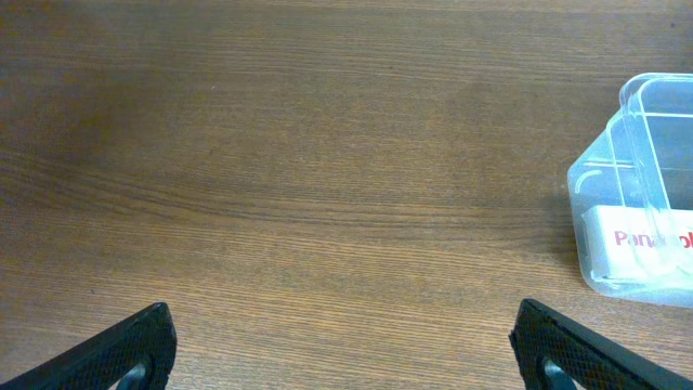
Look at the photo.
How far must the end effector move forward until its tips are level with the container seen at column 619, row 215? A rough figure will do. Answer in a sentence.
The axial distance from the jaws to the container seen at column 619, row 215 is 15 cm.

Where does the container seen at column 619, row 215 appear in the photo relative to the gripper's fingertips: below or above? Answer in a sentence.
The container seen at column 619, row 215 appears above the gripper's fingertips in the photo.

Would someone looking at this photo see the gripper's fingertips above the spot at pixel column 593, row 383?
Yes.

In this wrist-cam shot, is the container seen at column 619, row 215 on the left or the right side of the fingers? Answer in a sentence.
Relative to my fingers, the container seen at column 619, row 215 is on my right.

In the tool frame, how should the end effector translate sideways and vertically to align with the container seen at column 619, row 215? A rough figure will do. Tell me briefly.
Move 20 cm right and 5 cm down.

